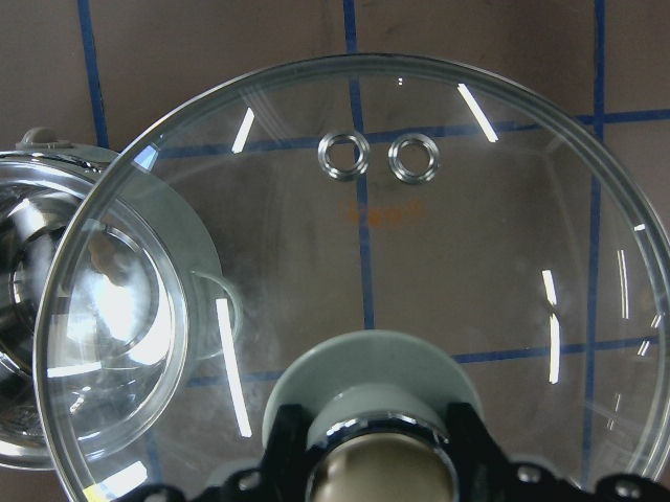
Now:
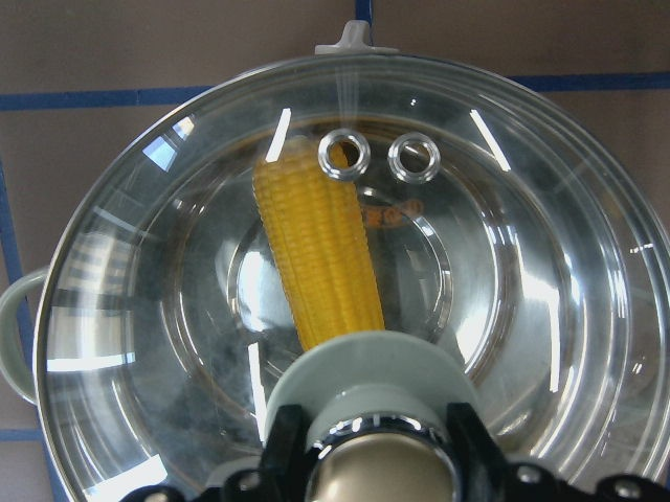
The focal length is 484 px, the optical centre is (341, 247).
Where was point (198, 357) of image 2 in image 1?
out of view
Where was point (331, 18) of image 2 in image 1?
[76, 115]
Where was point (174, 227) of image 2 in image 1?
out of view
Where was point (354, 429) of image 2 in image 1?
moved
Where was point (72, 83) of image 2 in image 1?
out of view
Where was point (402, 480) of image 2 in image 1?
moved
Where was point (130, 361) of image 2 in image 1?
out of view
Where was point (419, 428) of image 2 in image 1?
moved
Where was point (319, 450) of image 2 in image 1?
moved
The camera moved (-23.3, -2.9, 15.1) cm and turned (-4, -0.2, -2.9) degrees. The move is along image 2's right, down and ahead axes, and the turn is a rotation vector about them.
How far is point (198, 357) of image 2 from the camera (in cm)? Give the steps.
Match in image 1: out of view, so can't triangulate
Estimated depth ≈ 26.4 cm
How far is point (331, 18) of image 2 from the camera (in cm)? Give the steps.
Match in image 1: (76, 115)
Lens distortion: small
With the camera's turn undone = (76, 115) rotated by (4, 0.2, 2.9) degrees = (80, 65)
Disparity in x = 80 - 331 = -251 px
Pixels from centre = 80 - 341 = -261 px
Depth = (focal length * move right - pixels from centre * move ahead) / disparity = (484 * (-23.3) - (-261) * 15.1) / (-251) = (-11277.2 - (-3941.1)) / (-251) = -7336.1 / (-251) = 29.2 cm
